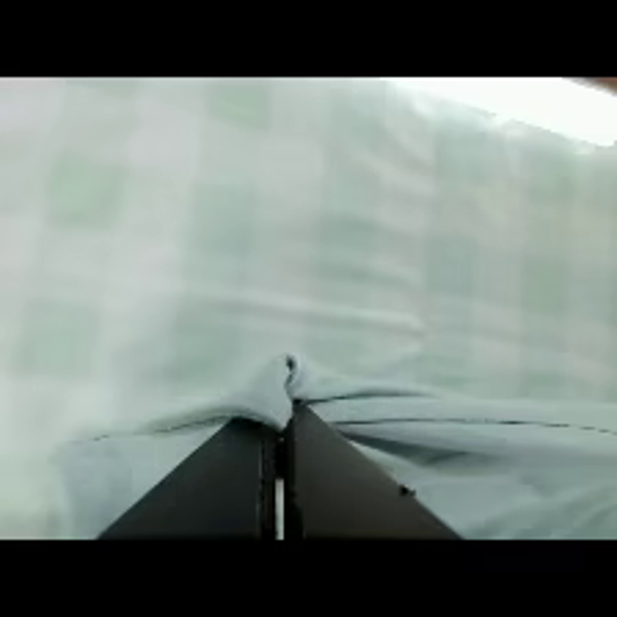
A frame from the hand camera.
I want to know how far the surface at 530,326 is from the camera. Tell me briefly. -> About 450 mm.
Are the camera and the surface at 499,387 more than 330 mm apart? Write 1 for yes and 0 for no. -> 1
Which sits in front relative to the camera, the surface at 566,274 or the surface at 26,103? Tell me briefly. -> The surface at 26,103.
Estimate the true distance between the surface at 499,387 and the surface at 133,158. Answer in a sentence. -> My estimate is 271 mm.
